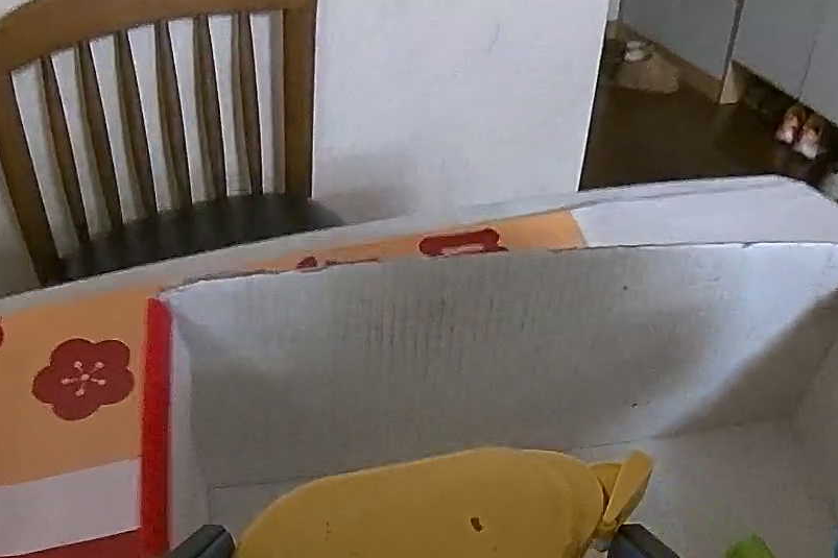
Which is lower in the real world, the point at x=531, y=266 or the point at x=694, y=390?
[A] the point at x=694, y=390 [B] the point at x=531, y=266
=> [A] the point at x=694, y=390
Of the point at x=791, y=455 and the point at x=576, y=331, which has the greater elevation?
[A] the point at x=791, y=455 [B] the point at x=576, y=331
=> [B] the point at x=576, y=331
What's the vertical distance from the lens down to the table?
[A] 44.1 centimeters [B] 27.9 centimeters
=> [B] 27.9 centimeters
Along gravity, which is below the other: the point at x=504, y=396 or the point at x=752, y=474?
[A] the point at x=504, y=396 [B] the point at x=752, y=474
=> [B] the point at x=752, y=474
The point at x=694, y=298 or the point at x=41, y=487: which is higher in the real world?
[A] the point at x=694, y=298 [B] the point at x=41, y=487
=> [A] the point at x=694, y=298
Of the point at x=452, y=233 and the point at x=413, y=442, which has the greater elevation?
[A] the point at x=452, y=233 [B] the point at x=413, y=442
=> [B] the point at x=413, y=442
